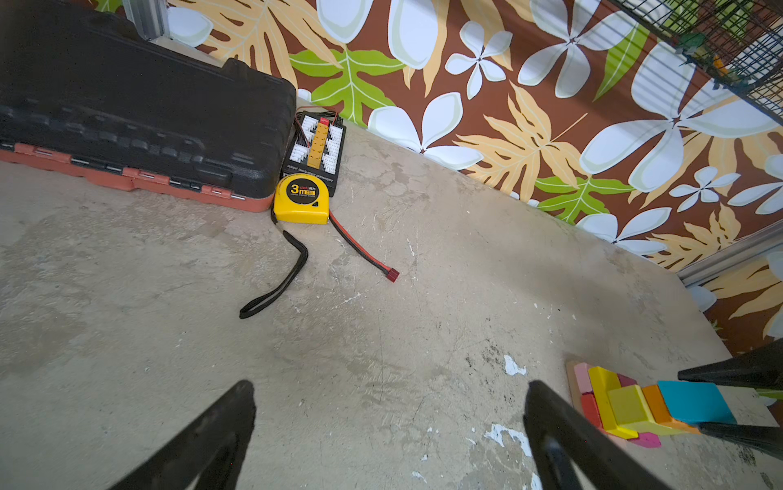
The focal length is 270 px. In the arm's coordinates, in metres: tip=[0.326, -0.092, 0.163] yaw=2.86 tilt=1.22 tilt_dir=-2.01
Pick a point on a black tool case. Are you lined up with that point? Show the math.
Black tool case: at (110, 101)
Spot straight below the gripper: (306, 455)
Offset right in the picture: about -0.220 m
Offset up in the picture: about 0.221 m
Picture right, in the arm's axes = (cos(yaw), sin(yaw)) = (cos(2.86), sin(2.86)) = (-0.961, 0.278)
Picture up, in the arm's axes = (-sin(yaw), cos(yaw)) = (-0.278, -0.961)
Move = offset right * picture right + offset up * picture up = -0.220 * (-0.961, 0.278) + 0.221 * (-0.278, -0.961) = (0.150, -0.274) m
Goal = tip + move = (0.326, -0.092) + (0.150, -0.274) = (0.476, -0.366) m
Distance to move = sqrt(0.150^2 + (-0.274)^2) = 0.312 m
Lined up (within 0.02 m)? 0.312 >= 0.02, so no
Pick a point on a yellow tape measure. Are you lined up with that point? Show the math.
Yellow tape measure: at (303, 192)
Spot straight below the gripper: (306, 455)
Offset right in the picture: about -0.050 m
Offset up in the picture: about 0.218 m
Picture right, in the arm's axes = (cos(yaw), sin(yaw)) = (cos(2.86), sin(2.86)) = (-0.961, 0.278)
Picture up, in the arm's axes = (-sin(yaw), cos(yaw)) = (-0.278, -0.961)
Move = offset right * picture right + offset up * picture up = -0.050 * (-0.961, 0.278) + 0.218 * (-0.278, -0.961) = (-0.013, -0.223) m
Goal = tip + move = (0.326, -0.092) + (-0.013, -0.223) = (0.313, -0.315) m
Distance to move = sqrt((-0.013)^2 + (-0.223)^2) = 0.223 m
Lined up (within 0.02 m)? 0.223 >= 0.02, so no
